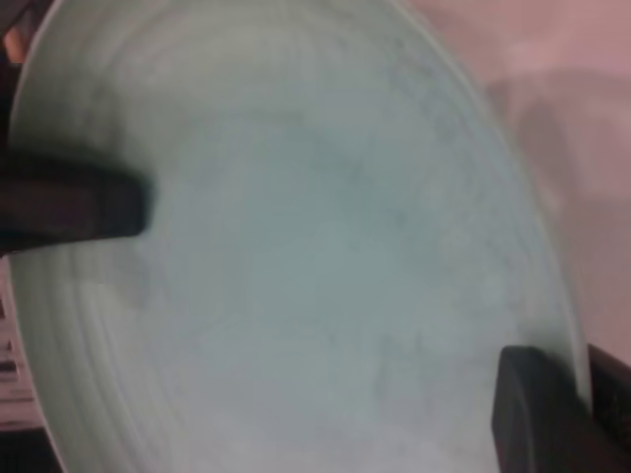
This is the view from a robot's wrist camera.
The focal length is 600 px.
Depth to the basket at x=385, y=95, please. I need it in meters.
no basket in this image
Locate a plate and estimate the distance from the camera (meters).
x=315, y=256, 0.166 m
